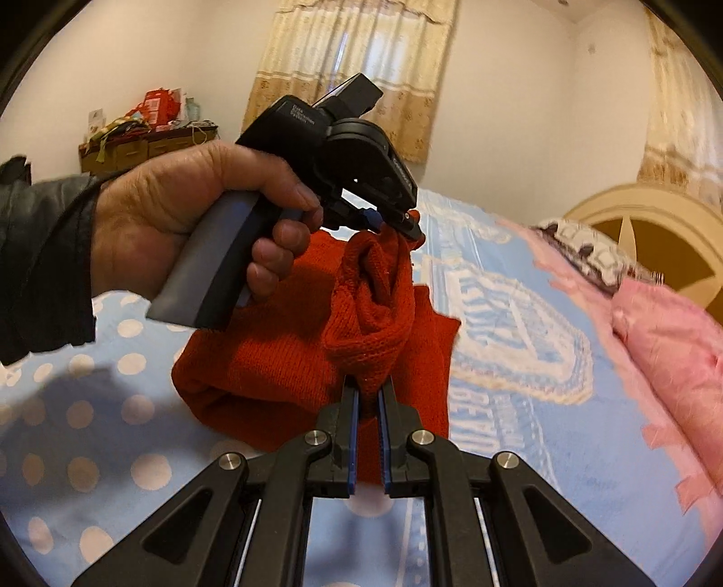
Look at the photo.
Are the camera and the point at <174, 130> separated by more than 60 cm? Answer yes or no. Yes
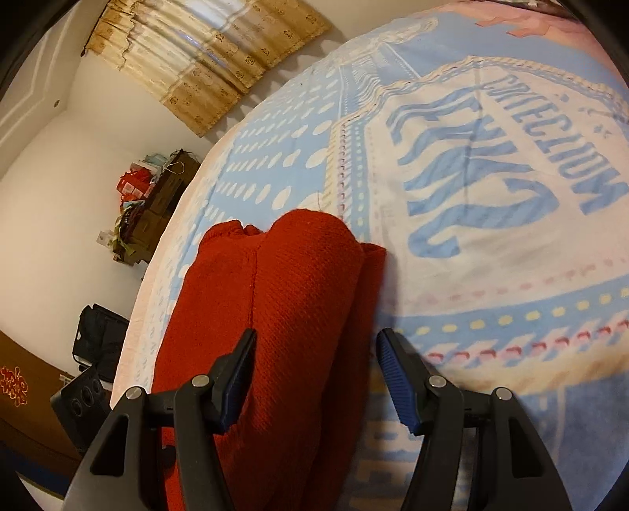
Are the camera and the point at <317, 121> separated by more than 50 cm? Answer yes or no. No
